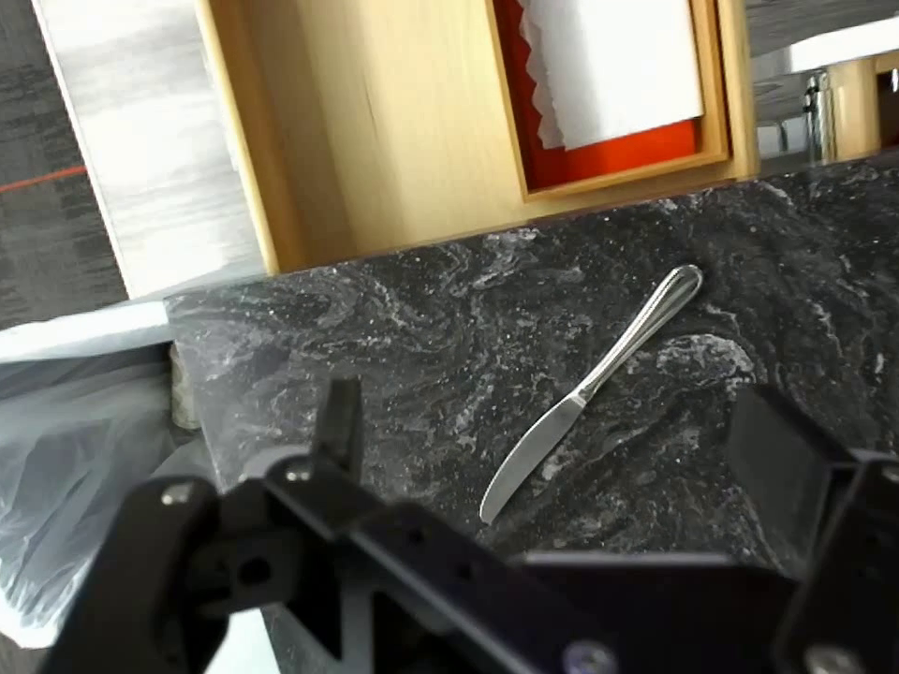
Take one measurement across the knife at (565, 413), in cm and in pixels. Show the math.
True span ≈ 22.5 cm
Edges: (479, 509), (697, 267)
Span in the image = √((697 - 479)² + (509 - 267)²) = 326 px
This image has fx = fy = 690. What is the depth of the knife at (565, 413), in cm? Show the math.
Distance = focal length × true span / span in the image = 690 × 22.5 / 326 = 47.6 cm
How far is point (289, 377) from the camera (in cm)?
50.1
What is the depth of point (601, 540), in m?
0.499
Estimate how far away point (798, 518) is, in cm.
13.3
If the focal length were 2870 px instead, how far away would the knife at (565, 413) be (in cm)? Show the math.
Distance = focal length × true span / span in the image = 2870 × 22.5 / 326 = 198.1 cm
